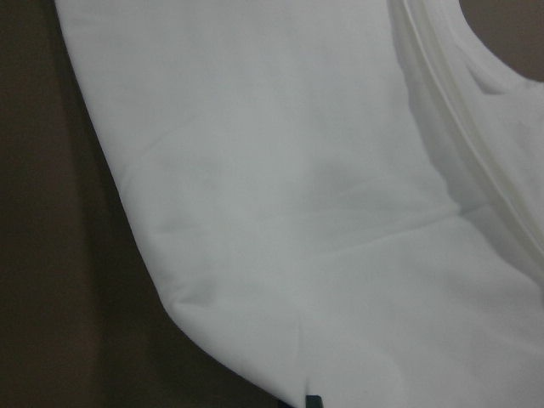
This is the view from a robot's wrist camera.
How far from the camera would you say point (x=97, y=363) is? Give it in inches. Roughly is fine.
7 inches
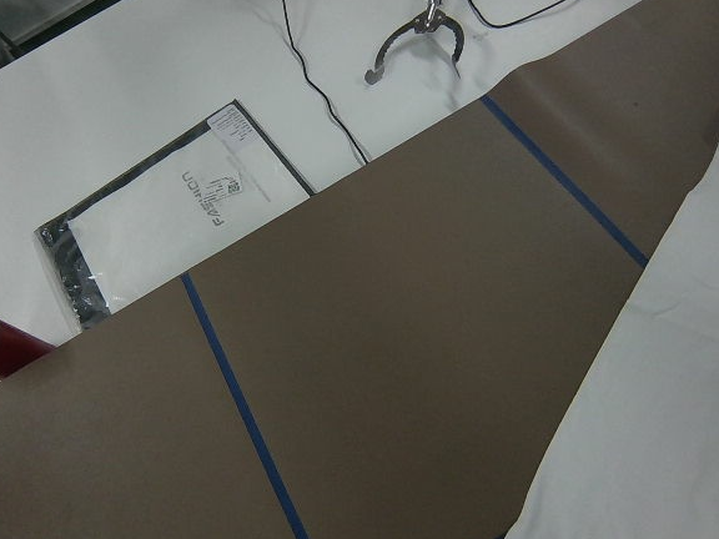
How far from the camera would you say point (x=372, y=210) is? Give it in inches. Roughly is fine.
25 inches
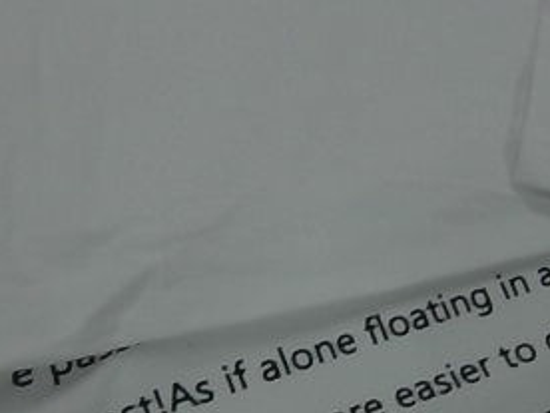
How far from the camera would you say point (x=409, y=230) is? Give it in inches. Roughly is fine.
11 inches
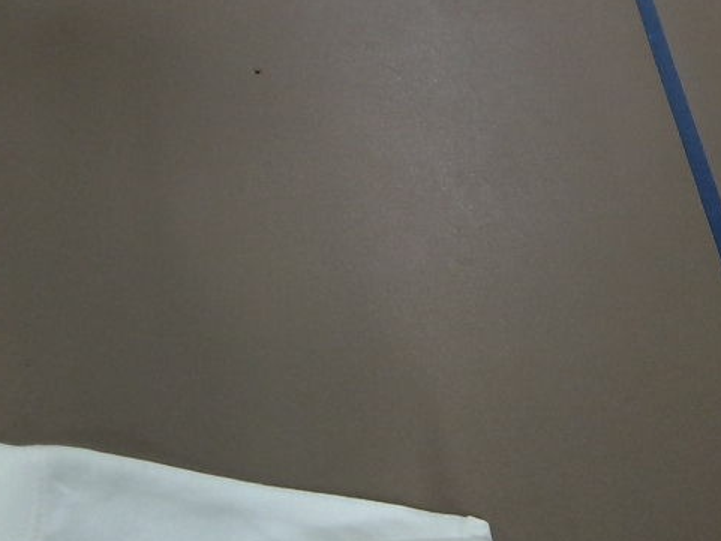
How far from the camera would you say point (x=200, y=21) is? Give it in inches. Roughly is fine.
14 inches
